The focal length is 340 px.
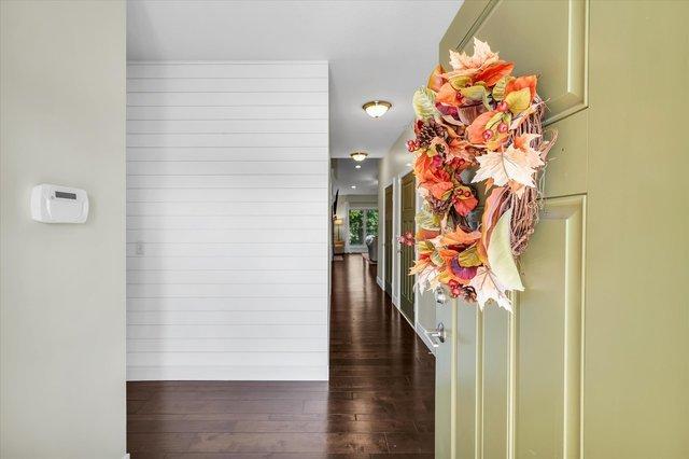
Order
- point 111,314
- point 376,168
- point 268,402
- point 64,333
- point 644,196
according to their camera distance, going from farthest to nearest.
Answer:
point 376,168 → point 268,402 → point 111,314 → point 64,333 → point 644,196

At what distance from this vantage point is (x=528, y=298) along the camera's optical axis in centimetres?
78

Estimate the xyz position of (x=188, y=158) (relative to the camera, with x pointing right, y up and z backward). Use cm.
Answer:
(-129, 58, -280)

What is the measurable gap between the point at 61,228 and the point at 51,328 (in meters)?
0.34

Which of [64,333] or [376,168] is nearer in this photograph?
[64,333]

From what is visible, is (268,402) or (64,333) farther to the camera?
(268,402)

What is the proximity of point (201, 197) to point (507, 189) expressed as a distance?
262 centimetres

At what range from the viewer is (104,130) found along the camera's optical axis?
140 centimetres

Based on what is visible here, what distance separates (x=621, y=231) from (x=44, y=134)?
62.2 inches

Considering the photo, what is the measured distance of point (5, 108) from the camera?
993 mm

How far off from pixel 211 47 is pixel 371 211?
42.2 ft

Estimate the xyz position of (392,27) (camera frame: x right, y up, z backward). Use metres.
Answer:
(0.33, 1.37, -2.29)

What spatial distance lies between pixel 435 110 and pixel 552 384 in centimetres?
64

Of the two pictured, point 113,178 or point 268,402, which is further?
point 268,402

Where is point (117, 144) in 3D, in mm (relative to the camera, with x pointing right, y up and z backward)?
(-993, 370, -1481)

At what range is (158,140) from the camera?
110 inches

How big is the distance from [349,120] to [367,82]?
1.13m

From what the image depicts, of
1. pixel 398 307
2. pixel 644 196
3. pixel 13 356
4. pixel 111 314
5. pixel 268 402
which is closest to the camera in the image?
pixel 644 196

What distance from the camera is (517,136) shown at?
666mm

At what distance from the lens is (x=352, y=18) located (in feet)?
7.20

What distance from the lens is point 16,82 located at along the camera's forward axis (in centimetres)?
103

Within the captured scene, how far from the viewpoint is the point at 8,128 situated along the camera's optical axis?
1.00 m

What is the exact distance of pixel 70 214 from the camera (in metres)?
1.20
